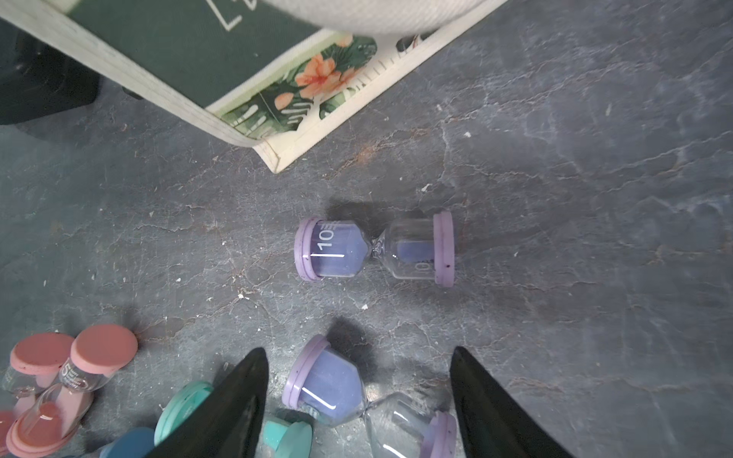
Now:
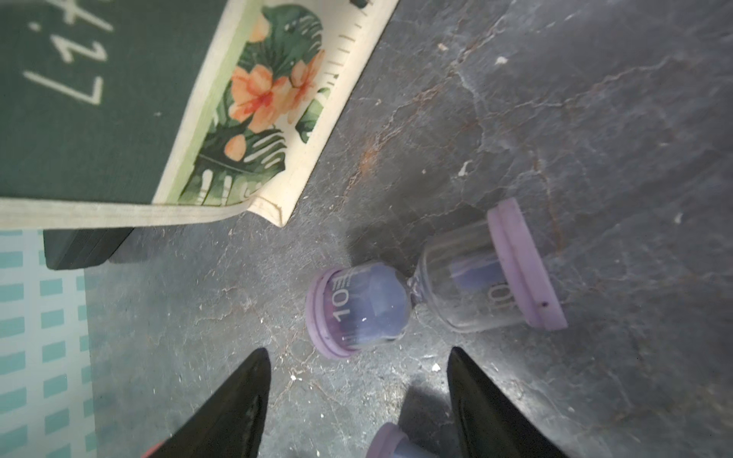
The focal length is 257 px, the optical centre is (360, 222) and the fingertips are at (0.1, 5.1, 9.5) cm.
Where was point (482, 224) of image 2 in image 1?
[430, 221]
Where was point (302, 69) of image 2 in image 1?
[350, 72]
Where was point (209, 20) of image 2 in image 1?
[320, 22]
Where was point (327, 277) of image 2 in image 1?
[315, 221]
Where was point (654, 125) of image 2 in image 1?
[522, 205]
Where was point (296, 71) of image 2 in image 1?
[347, 72]
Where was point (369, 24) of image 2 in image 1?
[399, 64]
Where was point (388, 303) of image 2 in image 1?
[357, 250]
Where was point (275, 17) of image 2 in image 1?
[357, 39]
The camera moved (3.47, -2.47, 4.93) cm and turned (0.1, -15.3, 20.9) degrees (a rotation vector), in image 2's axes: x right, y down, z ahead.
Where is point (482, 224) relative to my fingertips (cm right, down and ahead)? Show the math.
In image 1: (430, 221)
Lens distortion: small
With the camera's turn undone = (430, 221) rotated by (-0.1, 15.3, -20.9) degrees = (504, 180)
Shift in y = 180 − 224 = -44 px
Pixels from centre = 180 − 222 = -42 px
Depth = (focal length × move down − pixels from centre × move ahead) / shift = (257 × (-2.47) − (-42) × 4.93) / (-44) = (-634.79 − (-207.06)) / (-44) = -427.73 / (-44) = 9.7 cm
Right of the camera = (x − centre x) × depth / focal length = (482 − 360) × 9.7 / 257 = 4.6 cm
Down from the camera = (y − centre y) × depth / focal length = (224 − 222) × 9.7 / 257 = 0.1 cm
From the fingertips = (right, down, depth) − fingertips = (4.6, 0.1, 9.7) − (0.1, 5.1, 9.5) = (4.5, -5.0, 0.2) cm
Would closing now pinch that exact spot? no
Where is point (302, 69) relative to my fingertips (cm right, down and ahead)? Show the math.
In image 1: (350, 72)
Lens distortion: small
With the camera's turn undone = (350, 72) rotated by (-0.1, 15.3, -20.9) degrees = (365, 74)
Shift in x = 365 − 302 = 63 px
Pixels from centre = 365 − 360 = 5 px
Depth = (focal length × move right − pixels from centre × move ahead) / shift = (257 × 3.47 − 5 × 4.93) / 63 = (891.79 − 24.65) / 63 = 867.14 / 63 = 13.8 cm
Right of the camera ≈ -3.1 cm
Down from the camera ≈ -7.7 cm
From the fingertips = (right, down, depth) − fingertips = (-3.1, -7.7, 13.8) − (0.1, 5.1, 9.5) = (-3.2, -12.8, 4.3) cm
Would closing now pinch that exact spot? no
